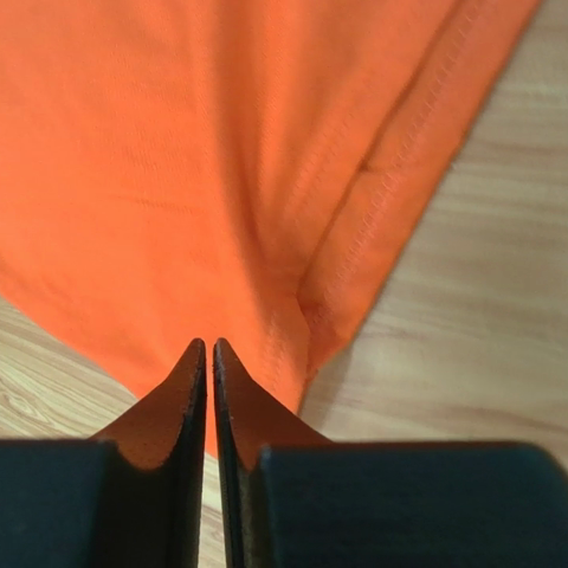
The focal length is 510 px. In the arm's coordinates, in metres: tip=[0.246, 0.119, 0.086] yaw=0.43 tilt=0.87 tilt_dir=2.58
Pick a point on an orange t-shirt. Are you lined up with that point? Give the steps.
Orange t-shirt: at (167, 159)
Going straight down, the gripper lands at: (314, 295)
Error right in the image ≈ -0.075 m
Error up in the image ≈ 0.057 m
Image right, in the arm's axes = (cos(yaw), sin(yaw)) = (cos(0.43), sin(0.43)) = (0.909, 0.417)
Image up, in the arm's axes = (-sin(yaw), cos(yaw)) = (-0.417, 0.909)
Move = error right · image right + error up · image up = -0.075 · (0.909, 0.417) + 0.057 · (-0.417, 0.909) = (-0.092, 0.021) m
New position = tip + move = (0.246, 0.119) + (-0.092, 0.021) = (0.154, 0.140) m
Distance to move = √((-0.092)² + 0.021²) = 0.094 m
Lined up (within 0.02 m)? 0.094 ≥ 0.02, so no
